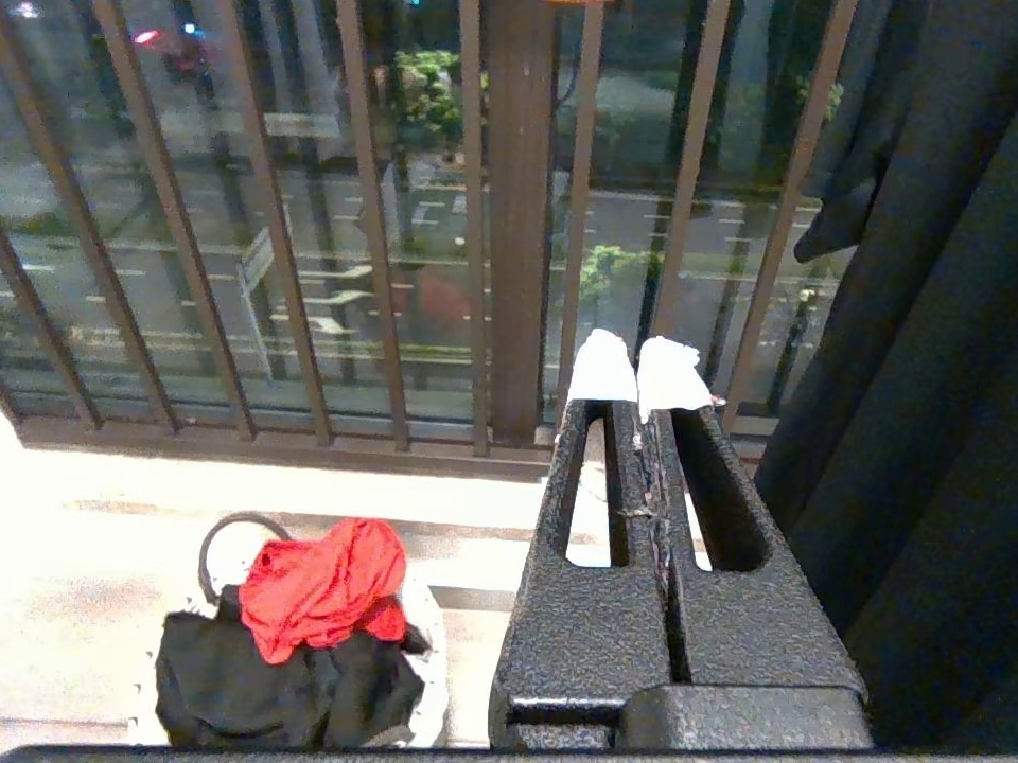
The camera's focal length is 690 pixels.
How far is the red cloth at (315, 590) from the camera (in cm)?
85.7
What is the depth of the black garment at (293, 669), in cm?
84.6
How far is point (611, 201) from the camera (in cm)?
87.1
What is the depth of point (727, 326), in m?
0.99
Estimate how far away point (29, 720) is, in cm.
110.1
